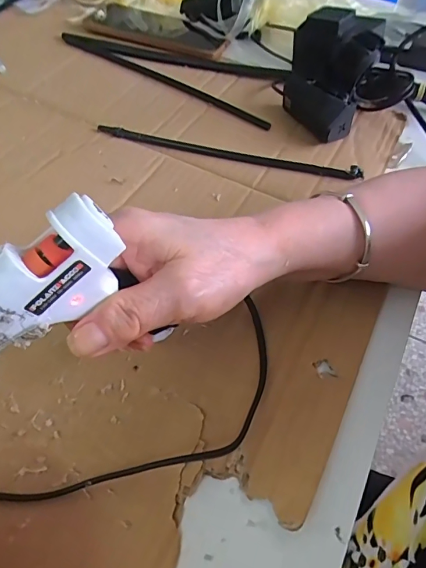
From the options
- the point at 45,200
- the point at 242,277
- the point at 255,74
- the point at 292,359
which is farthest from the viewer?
the point at 255,74

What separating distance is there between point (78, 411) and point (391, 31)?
0.552 m

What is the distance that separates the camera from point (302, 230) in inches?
9.42

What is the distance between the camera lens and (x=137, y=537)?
0.709ft

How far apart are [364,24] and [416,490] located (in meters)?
0.477

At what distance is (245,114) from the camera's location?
432 millimetres

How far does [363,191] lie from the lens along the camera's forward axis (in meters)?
0.273

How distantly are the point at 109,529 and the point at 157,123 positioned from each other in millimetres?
362

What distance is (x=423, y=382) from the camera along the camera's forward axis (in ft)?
3.706

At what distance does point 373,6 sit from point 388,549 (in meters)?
0.664

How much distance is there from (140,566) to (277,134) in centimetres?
36.4

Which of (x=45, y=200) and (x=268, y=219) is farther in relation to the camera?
(x=45, y=200)

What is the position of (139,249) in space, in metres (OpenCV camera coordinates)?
(-0.034, -0.016, 0.197)

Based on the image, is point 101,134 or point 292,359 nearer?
point 292,359

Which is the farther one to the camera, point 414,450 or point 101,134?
point 414,450

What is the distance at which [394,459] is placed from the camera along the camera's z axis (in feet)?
3.336

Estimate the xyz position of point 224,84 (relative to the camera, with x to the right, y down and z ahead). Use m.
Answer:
(0.013, -0.219, 0.476)

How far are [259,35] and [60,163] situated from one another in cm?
34.0

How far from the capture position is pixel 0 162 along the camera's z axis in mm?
380

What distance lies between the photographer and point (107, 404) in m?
0.254

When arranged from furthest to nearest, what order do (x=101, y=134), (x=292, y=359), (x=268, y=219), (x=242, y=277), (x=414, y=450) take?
(x=414, y=450), (x=101, y=134), (x=292, y=359), (x=268, y=219), (x=242, y=277)

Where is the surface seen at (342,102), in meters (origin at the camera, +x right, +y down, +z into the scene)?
(0.118, -0.166, 0.395)

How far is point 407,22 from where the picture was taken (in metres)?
0.541
